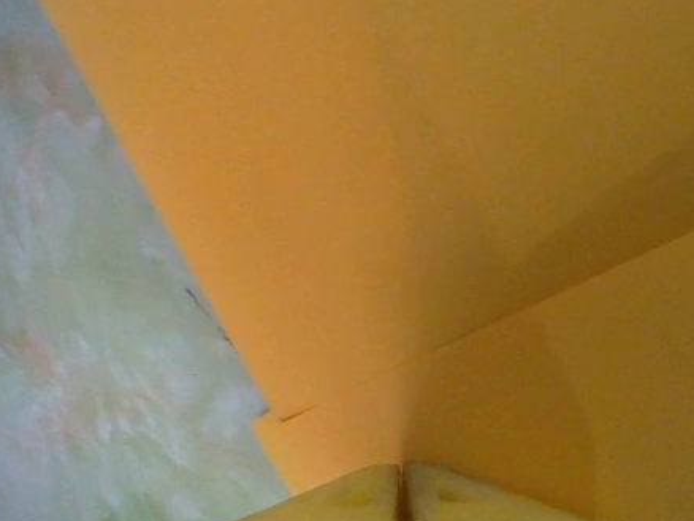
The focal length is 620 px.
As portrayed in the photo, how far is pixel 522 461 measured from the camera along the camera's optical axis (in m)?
0.078

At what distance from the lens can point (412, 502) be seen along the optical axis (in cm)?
7.8

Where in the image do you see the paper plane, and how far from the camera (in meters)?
(422, 140), 0.075 meters

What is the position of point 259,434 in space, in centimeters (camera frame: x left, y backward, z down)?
(1.7, -12.1, 3.3)

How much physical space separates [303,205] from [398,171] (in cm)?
2.0

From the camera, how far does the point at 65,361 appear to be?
7.33 inches

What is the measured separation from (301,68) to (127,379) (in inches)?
4.08

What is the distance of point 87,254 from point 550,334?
120 millimetres

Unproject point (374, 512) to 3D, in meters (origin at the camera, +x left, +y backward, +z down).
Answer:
(-0.003, -0.075, 0.031)

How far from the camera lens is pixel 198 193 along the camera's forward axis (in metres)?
0.112

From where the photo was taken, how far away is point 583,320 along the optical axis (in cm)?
6.7

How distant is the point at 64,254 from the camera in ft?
0.541

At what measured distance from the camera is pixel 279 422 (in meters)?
0.114

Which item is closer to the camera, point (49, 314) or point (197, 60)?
point (197, 60)

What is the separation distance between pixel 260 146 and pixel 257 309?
1.16 inches

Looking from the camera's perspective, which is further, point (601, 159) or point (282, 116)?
point (282, 116)

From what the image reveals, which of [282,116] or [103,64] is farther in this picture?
[103,64]

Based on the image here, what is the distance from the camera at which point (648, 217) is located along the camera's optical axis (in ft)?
0.193
